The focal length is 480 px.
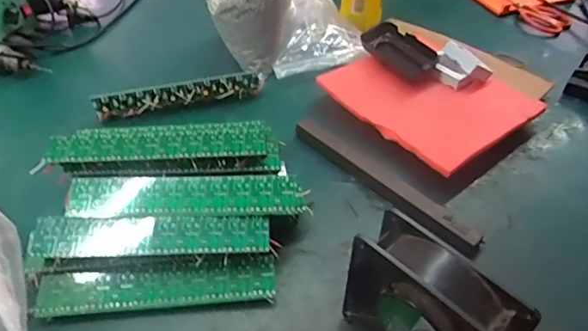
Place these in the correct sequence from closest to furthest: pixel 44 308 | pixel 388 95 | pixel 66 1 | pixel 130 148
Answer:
pixel 44 308
pixel 130 148
pixel 388 95
pixel 66 1

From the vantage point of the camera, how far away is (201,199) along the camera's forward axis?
440 millimetres

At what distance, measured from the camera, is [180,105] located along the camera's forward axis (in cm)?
60.9

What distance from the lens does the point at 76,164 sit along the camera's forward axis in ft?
1.475

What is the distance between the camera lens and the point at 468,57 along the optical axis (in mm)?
577

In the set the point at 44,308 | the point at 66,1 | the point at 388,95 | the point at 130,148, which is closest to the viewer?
the point at 44,308

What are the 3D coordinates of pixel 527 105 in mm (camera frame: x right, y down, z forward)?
(278, -72, 571)

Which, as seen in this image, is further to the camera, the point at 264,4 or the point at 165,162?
the point at 264,4

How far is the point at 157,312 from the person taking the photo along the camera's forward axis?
1.369 ft

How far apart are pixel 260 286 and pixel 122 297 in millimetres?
119

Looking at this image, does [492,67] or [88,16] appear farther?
[88,16]

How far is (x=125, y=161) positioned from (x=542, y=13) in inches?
25.27

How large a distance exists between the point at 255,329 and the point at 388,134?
0.836ft

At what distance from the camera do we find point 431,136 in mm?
525

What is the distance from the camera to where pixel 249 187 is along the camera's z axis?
0.443m

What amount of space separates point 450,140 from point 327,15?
0.277 meters

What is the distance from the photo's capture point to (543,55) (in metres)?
0.658

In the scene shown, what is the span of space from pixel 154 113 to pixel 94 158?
17.1 cm

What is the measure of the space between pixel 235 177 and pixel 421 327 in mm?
211

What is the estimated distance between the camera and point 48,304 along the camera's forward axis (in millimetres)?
412

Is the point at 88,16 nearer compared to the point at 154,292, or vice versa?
the point at 154,292

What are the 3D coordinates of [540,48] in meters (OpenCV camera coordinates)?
(0.348, -0.165, 0.677)

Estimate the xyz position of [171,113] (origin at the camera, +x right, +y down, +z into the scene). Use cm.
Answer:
(-15.5, -6.6, 60.7)
